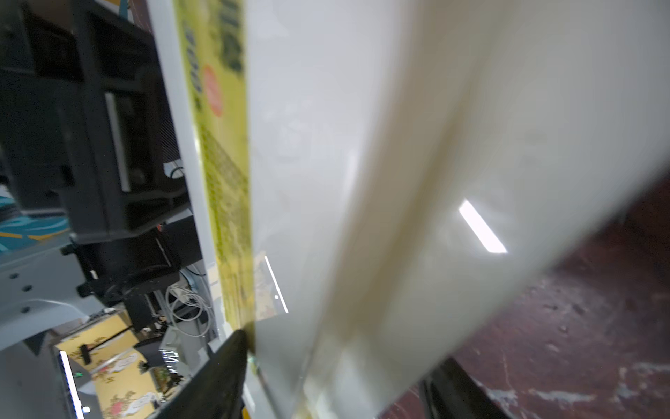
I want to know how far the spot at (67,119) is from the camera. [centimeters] 6.6
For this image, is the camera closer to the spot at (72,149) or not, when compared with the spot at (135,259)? Yes
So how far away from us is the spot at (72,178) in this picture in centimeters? 7.1
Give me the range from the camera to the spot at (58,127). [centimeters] 6.6
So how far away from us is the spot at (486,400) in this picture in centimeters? 6.4
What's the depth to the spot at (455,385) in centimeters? 7.2
